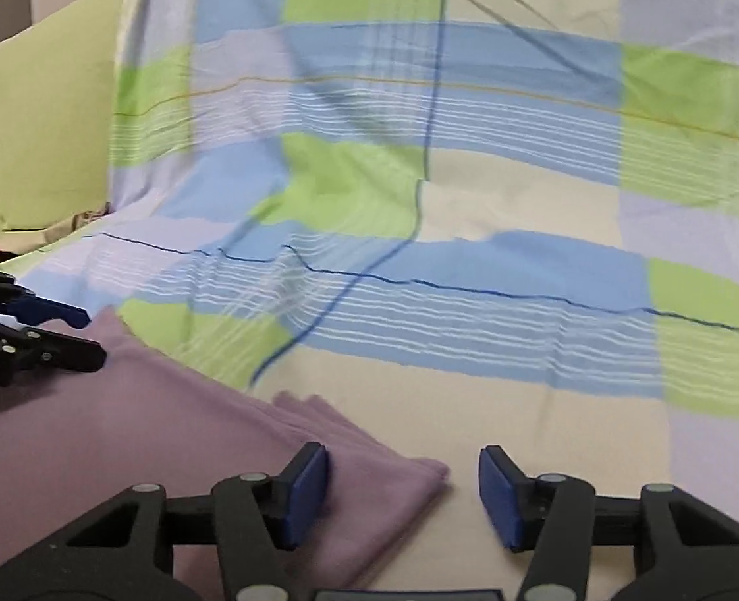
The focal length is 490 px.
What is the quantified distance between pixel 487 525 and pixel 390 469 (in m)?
0.033

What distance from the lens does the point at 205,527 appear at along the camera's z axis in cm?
8.7

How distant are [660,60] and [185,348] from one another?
1.464 feet

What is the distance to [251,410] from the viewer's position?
16.7cm

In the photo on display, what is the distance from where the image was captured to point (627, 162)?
1.240 ft

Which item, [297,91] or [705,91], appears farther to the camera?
[297,91]

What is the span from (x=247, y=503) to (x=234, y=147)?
0.506m

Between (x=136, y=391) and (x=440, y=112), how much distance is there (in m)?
0.359

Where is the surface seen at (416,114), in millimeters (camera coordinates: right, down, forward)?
(41, -174, 437)

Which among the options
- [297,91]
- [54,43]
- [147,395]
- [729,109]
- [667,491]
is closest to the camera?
[667,491]

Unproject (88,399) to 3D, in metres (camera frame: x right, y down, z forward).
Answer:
(-0.124, 0.040, 0.188)

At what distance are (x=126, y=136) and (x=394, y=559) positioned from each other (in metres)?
0.680

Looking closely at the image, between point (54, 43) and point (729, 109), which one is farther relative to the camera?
point (54, 43)

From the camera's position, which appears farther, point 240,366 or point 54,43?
point 54,43

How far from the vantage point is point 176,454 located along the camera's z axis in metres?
0.154

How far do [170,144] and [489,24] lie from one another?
0.404 meters

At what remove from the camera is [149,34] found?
1.904 ft

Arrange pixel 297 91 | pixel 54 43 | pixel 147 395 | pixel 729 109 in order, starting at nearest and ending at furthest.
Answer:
pixel 147 395
pixel 729 109
pixel 297 91
pixel 54 43

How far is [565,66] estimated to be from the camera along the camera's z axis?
0.391m

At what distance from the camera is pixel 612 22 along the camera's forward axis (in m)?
0.363

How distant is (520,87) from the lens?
408mm

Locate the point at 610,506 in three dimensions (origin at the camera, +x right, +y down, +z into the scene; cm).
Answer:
(4.8, 4.0, 8.3)

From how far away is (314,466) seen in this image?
11.9 cm
